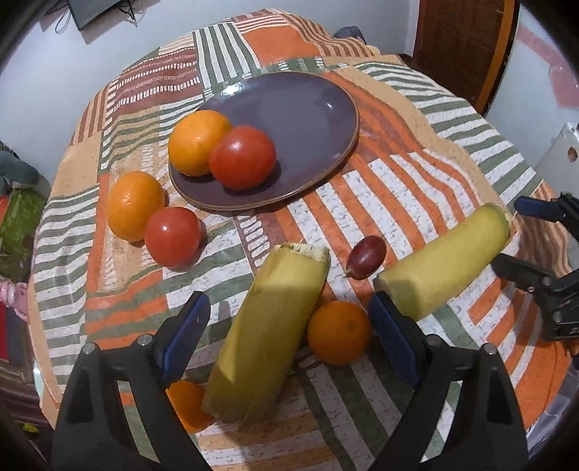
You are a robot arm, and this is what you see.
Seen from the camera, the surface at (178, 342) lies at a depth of 7 cm.
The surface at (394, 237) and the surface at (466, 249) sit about 5 cm from each other.
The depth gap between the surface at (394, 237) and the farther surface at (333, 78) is 10 cm.
